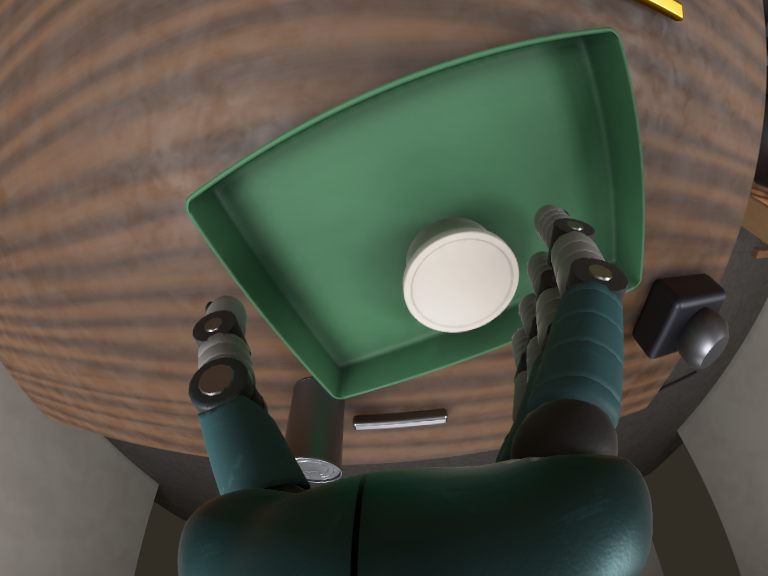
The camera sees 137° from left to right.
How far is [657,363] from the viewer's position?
414 mm

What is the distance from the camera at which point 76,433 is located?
170.3 cm

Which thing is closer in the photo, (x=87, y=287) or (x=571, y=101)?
(x=571, y=101)

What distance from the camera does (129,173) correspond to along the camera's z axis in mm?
219

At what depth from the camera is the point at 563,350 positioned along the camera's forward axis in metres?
0.05

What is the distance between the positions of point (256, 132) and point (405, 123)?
115 millimetres

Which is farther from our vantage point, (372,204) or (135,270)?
(135,270)

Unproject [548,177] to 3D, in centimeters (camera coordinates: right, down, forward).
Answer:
(14.1, -9.5, 23.9)

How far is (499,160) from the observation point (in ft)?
0.76

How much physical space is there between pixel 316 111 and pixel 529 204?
191 millimetres

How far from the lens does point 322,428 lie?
0.31 meters

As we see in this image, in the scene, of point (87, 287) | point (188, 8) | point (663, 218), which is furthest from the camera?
point (87, 287)

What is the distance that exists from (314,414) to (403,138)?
0.928 ft

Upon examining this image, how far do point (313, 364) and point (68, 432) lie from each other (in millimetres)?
3206

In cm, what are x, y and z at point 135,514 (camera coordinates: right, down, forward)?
(-264.9, 241.4, 207.3)

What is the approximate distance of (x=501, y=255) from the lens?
23.2cm

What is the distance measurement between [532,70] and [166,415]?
2.183ft

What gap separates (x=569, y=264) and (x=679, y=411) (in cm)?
402.9

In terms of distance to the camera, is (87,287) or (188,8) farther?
(87,287)

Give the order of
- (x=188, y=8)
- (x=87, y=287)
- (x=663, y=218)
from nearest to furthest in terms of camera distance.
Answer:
(x=188, y=8) → (x=663, y=218) → (x=87, y=287)

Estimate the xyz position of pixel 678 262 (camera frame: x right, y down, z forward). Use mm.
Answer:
(388, -34, 297)

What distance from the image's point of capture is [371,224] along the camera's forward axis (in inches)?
10.28

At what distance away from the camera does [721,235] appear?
0.895 feet
